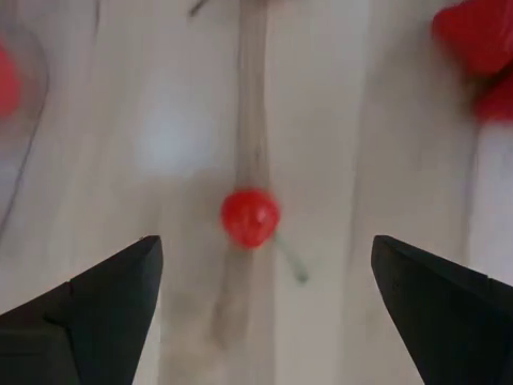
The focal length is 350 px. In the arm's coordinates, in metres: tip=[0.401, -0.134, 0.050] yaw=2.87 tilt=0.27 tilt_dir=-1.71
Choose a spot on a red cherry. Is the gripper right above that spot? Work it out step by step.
Red cherry: pixel (249, 206)
Where the gripper would land: (272, 227)
Error right in the image ≈ -0.010 m
Error up in the image ≈ 0.009 m
Image right, in the arm's axes = (cos(yaw), sin(yaw)) = (cos(2.87), sin(2.87)) = (-0.963, 0.268)
Image up, in the arm's axes = (-sin(yaw), cos(yaw)) = (-0.268, -0.963)
Move = error right · image right + error up · image up = -0.010 · (-0.963, 0.268) + 0.009 · (-0.268, -0.963) = (0.007, -0.011) m
New position = tip + move = (0.401, -0.134) + (0.007, -0.011) = (0.408, -0.145) m
Length of the move = √(0.007² + (-0.011)²) = 0.013 m
Lined up (within 0.02 m)? 0.013 < 0.02, so yes
